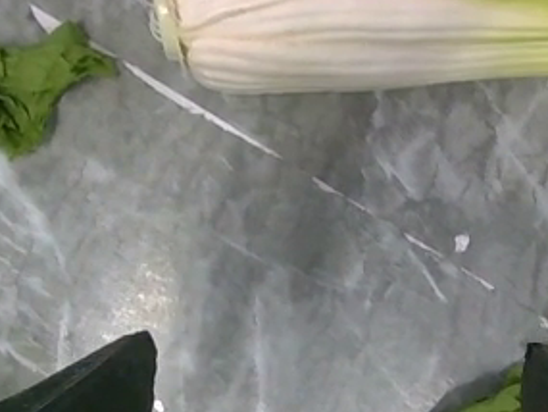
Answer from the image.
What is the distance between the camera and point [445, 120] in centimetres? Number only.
28.2

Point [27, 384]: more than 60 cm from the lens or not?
No

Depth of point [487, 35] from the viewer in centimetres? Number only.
25.3

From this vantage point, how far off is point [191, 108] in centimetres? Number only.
28.1

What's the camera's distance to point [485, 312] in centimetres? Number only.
28.0

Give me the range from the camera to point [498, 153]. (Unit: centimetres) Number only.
28.2

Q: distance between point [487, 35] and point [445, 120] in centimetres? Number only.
3.9

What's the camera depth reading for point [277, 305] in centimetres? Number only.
27.9

